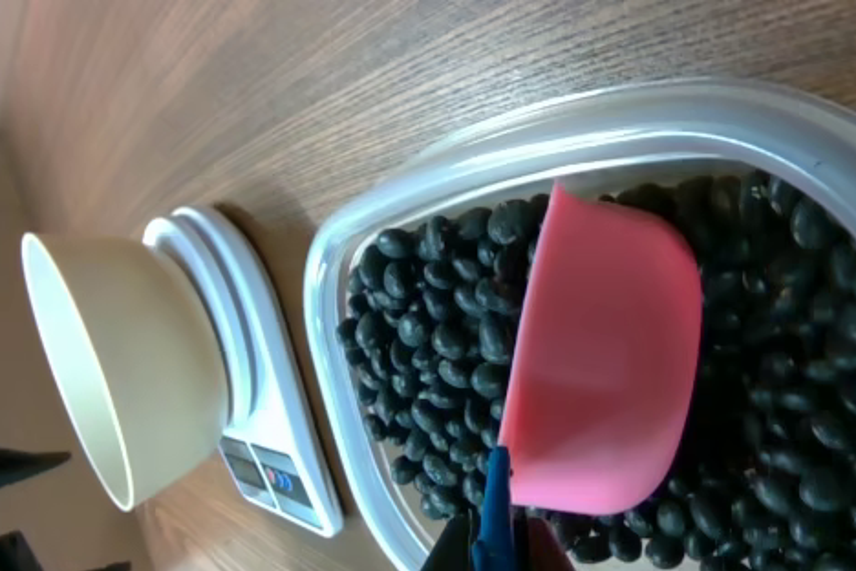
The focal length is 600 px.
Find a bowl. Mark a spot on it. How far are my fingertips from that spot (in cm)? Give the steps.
Where the fingertips would meet: pixel (499, 546), depth ≈ 9.5 cm
Bowl: pixel (123, 321), depth ≈ 29.3 cm
Ahead = object depth - fingertip depth = 29.3 - 9.5 = 19.8 cm
Right of the fingertips ≈ -18.8 cm
Down from the fingertips ≈ -3.9 cm
Straight-line distance = sqrt(ahead^2 + right^2 + down^2) = sqrt(19.8^2 + (-18.8)^2 + (-3.9)^2) = 27.6 cm
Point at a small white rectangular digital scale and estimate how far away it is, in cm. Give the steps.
Location: (269, 447)
Opposite edges: (186, 207), (303, 526)
Apparent size = sqrt((303 - 186)^2 + (526 - 207)^2) = 340 px
Physical size ≈ 21.8 cm
Distance from the camera = focal length * physical size / apparent size = 600 * 21.8 / 340 = 38.5 cm
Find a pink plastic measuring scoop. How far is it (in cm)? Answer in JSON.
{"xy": [642, 350], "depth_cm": 12.0}
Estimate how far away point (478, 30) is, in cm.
19.5
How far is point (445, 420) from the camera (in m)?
0.16
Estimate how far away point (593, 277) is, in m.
0.12
